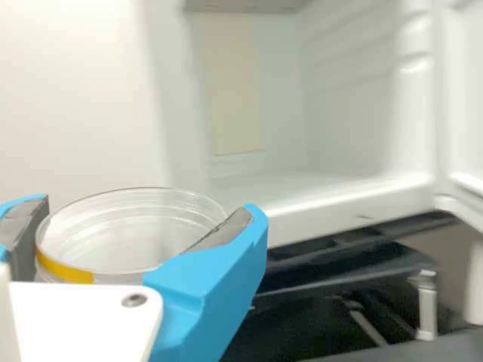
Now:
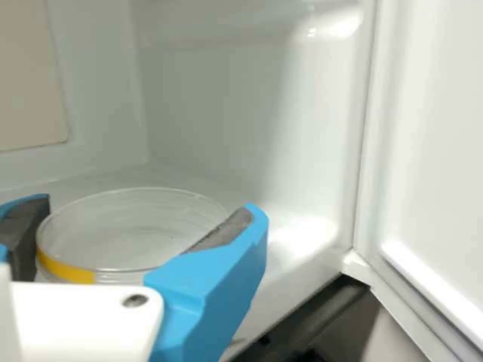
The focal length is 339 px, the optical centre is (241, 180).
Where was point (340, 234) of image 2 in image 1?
[430, 181]
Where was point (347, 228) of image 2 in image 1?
[435, 178]
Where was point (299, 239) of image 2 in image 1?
[402, 183]
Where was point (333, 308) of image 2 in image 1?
[426, 224]
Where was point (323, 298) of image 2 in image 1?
[420, 219]
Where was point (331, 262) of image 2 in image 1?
[424, 198]
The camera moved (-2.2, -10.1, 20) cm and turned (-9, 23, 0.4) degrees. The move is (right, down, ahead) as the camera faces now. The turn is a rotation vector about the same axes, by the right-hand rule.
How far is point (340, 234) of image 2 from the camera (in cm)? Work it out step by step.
Same point in image 1: (430, 181)
Lens distortion: small
Without the rotation = (430, 181) rotated by (9, -23, -0.4) degrees = (278, 129)
Parallax in y = 129 - 234 = -105 px
Pixels from centre = 129 - 180 = -51 px
Depth = (focal length × move down - pixels from centre × move ahead) / parallax = (339 × (-10.1) - (-51) × 20) / (-105) = (-3423.9 - (-1020)) / (-105) = -2403.9 / (-105) = 22.9 cm
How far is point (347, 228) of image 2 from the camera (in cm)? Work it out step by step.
Same point in image 1: (435, 178)
Lens distortion: small
Without the rotation = (435, 178) rotated by (9, -23, -0.4) degrees = (282, 126)
Parallax in y = 126 - 228 = -102 px
Pixels from centre = 126 - 180 = -54 px
Depth = (focal length × move down - pixels from centre × move ahead) / parallax = (339 × (-10.1) - (-54) × 20) / (-102) = (-3423.9 - (-1080)) / (-102) = -2343.9 / (-102) = 23.0 cm
